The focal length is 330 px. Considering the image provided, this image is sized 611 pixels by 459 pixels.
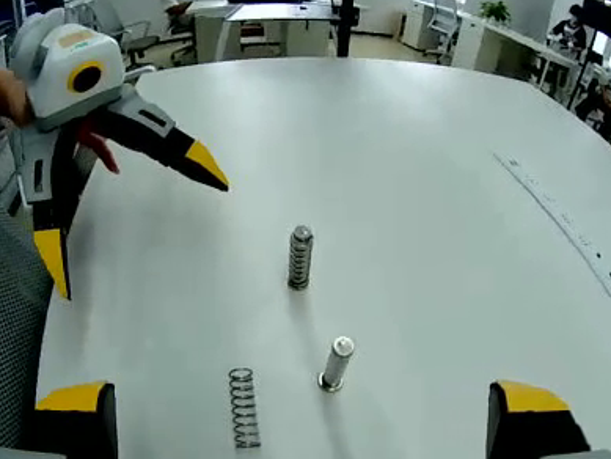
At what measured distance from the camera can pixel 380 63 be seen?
2.393 feet

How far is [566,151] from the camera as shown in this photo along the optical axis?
1.668 ft

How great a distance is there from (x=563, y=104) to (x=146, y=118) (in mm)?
4184

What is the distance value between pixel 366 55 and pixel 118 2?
10.556 ft

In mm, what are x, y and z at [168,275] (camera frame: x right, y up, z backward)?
(-113, -38, -257)

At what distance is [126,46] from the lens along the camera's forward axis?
2.278m

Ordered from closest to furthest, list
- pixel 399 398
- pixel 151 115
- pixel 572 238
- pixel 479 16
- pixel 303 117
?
1. pixel 399 398
2. pixel 151 115
3. pixel 572 238
4. pixel 303 117
5. pixel 479 16

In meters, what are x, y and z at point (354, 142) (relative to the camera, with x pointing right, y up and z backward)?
(0.065, 0.116, -0.428)

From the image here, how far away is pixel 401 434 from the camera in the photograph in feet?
0.583

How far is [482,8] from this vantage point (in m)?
2.950

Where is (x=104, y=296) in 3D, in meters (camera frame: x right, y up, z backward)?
(-0.167, -0.055, -0.235)

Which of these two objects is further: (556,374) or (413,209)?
(413,209)

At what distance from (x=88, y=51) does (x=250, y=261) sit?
0.207 m

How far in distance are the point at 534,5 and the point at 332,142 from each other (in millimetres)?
6109

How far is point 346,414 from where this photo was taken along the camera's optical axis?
0.617 ft

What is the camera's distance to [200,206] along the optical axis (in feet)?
1.045

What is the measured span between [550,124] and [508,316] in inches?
25.00

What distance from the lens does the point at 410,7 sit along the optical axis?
3.673 meters

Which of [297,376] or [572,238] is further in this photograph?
[572,238]

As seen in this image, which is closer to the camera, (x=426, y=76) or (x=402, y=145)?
(x=402, y=145)

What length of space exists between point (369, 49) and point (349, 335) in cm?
400.5

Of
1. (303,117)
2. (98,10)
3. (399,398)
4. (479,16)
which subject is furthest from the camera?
(479,16)

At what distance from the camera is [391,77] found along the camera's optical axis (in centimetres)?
65.5
